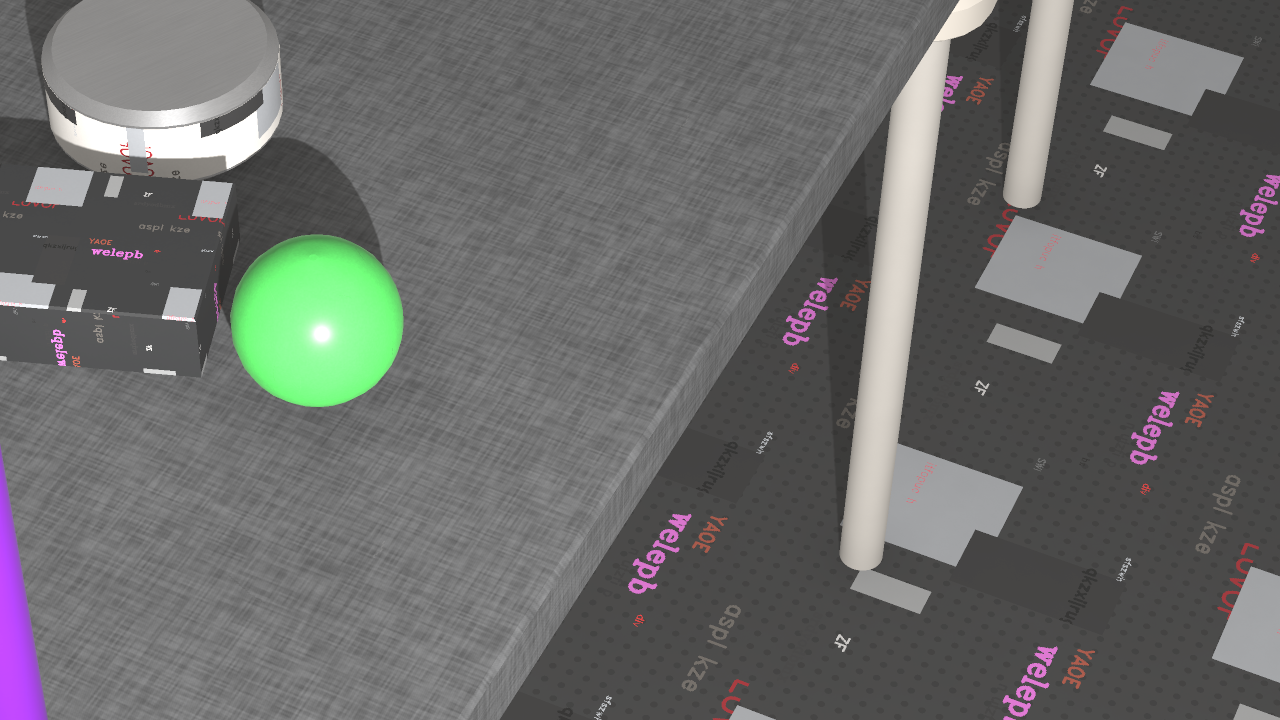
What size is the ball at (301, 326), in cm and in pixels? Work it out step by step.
True size ≈ 5.5 cm
Edges: (239, 356), (394, 284)
Size in the image = √((394 − 239)² + (356 − 284)²) = 171 px
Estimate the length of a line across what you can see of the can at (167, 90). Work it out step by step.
True size ≈ 8.3 cm
Edges: (45, 90), (281, 90)
Size in the image = 281 − 45 = 236 px
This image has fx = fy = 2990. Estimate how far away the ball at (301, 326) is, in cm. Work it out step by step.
Distance = focal length × true size / size in the image = 2990 × 5.5 / 171 = 96.2 cm
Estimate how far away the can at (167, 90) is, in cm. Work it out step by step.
Distance = focal length × true size / size in the image = 2990 × 8.3 / 236 = 105.2 cm
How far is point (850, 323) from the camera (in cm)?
208.9
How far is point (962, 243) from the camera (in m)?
2.15
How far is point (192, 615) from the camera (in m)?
0.93
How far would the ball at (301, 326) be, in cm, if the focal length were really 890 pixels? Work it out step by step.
Distance = focal length × true size / size in the image = 890 × 5.5 / 171 = 28.6 cm
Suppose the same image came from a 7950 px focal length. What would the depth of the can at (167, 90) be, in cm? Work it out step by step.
Distance = focal length × true size / size in the image = 7950 × 8.3 / 236 = 279.6 cm
